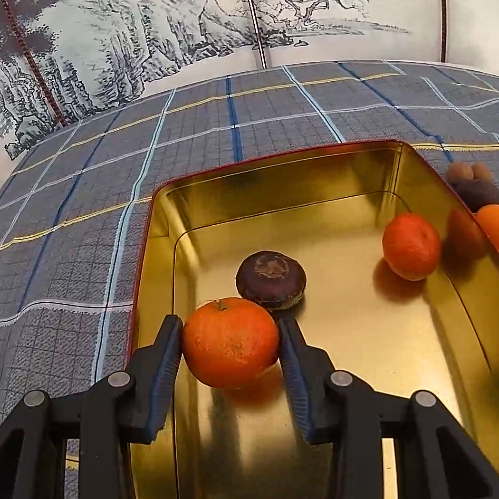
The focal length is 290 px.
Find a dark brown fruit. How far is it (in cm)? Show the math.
Position in the image: (270, 279)
Opposite edges: (240, 265), (302, 294)
Apparent size = sqrt((302 - 240)^2 + (294 - 265)^2) = 68 px
Real size ≈ 3.8 cm
Depth = focal length * real size / apparent size = 290 * 3.8 / 68 = 16.2 cm
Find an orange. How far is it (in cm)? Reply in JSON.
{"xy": [410, 238], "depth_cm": 14.0}
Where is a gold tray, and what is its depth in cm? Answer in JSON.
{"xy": [228, 472], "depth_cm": 11.3}
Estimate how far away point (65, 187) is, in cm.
33.1
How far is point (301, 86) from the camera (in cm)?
37.7
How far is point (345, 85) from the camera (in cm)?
35.8
